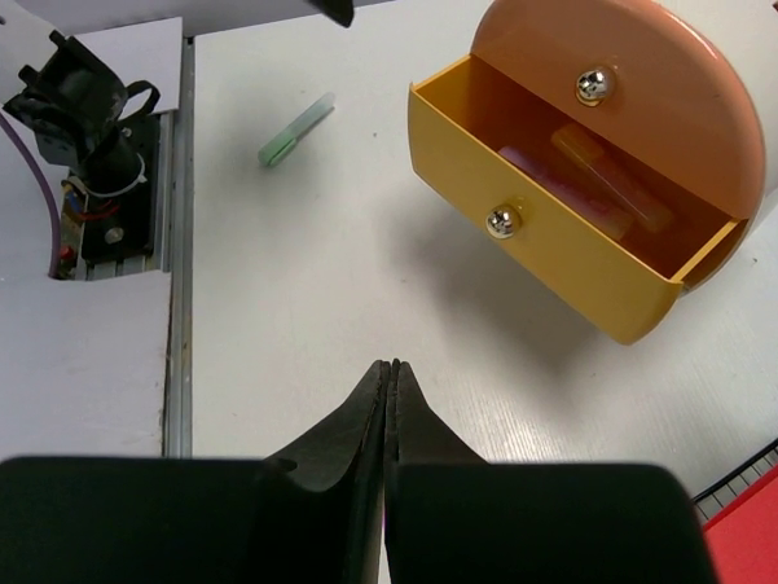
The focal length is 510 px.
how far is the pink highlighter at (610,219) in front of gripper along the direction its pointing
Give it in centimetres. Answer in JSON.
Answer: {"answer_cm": 21.0}
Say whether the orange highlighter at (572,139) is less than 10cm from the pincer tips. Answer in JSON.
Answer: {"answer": false}
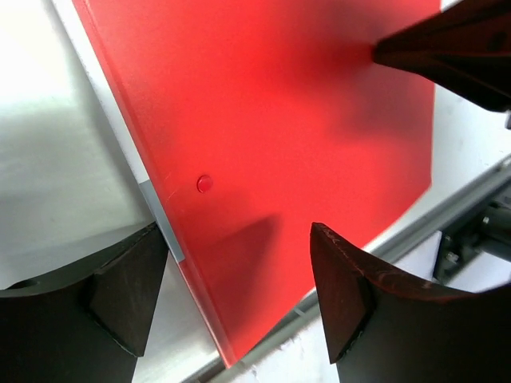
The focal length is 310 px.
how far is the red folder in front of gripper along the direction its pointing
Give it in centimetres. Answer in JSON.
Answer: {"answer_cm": 4.6}
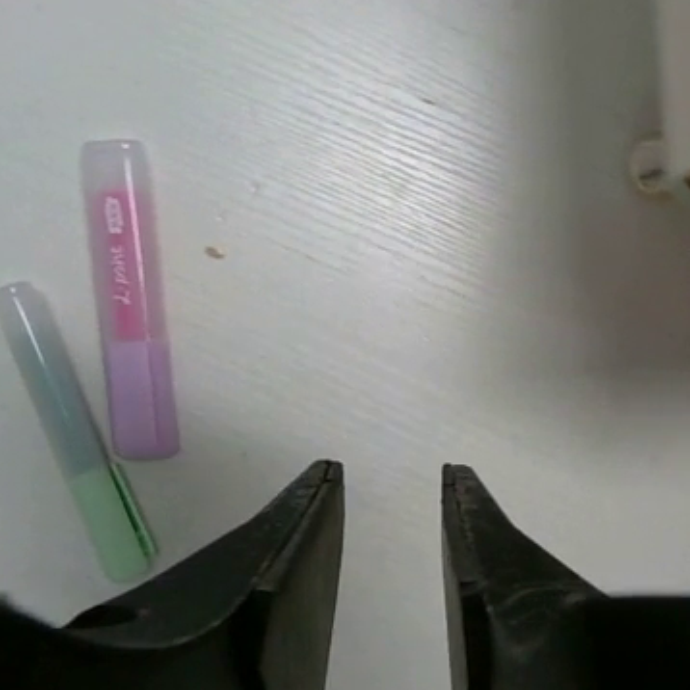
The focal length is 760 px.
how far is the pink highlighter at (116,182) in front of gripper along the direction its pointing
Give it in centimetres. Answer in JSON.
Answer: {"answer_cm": 15.0}
